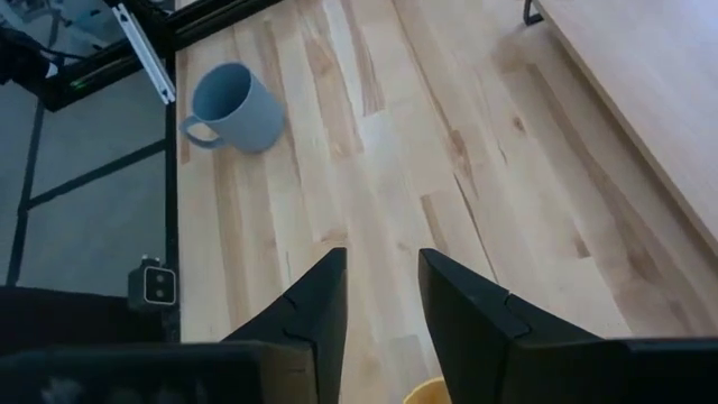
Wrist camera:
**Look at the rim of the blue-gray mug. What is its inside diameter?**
7.8 cm

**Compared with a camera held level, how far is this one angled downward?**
63°

